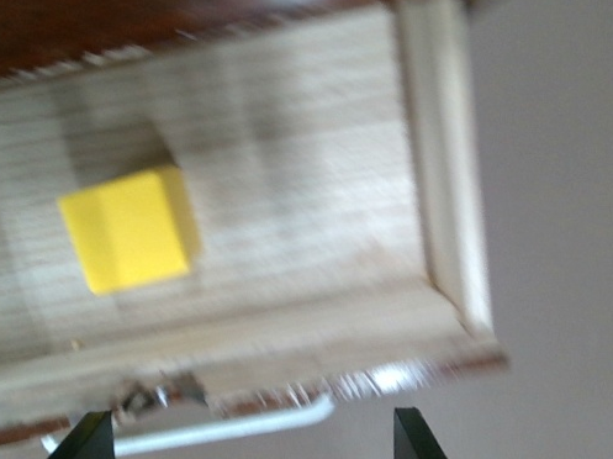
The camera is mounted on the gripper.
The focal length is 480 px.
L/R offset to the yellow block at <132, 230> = left: 2.3 in
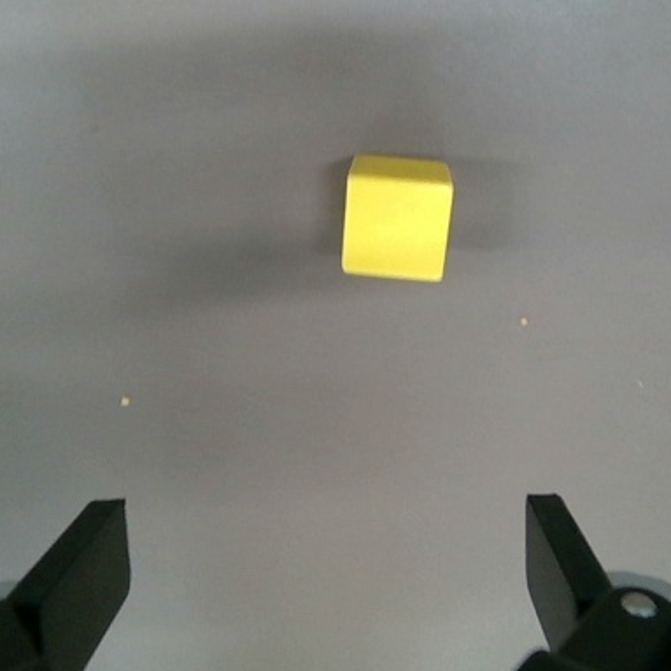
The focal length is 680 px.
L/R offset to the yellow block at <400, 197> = right: 1.0 in
